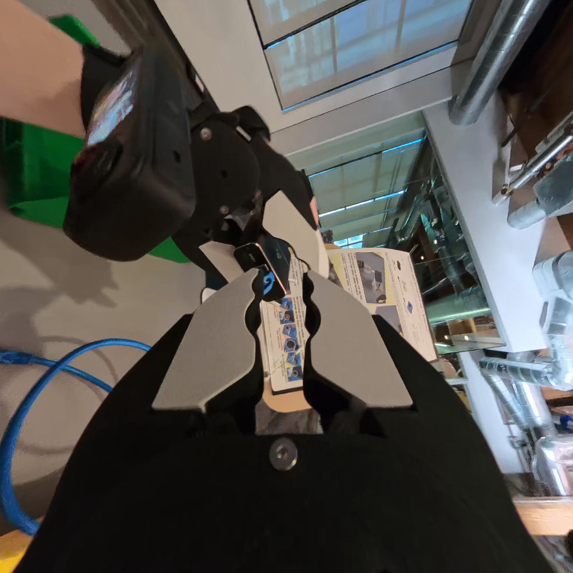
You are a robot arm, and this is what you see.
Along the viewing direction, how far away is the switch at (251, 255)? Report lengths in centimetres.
I'd say 16.8 centimetres.
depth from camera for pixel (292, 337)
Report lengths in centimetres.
Its depth is about 50.1 centimetres.
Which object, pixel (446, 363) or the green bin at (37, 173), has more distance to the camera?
Pixel (446, 363).
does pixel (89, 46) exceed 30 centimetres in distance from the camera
no
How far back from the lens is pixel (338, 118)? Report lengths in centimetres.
Estimated at 308.7 centimetres.
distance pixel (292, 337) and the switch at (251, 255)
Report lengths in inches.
roughly 14.1 inches
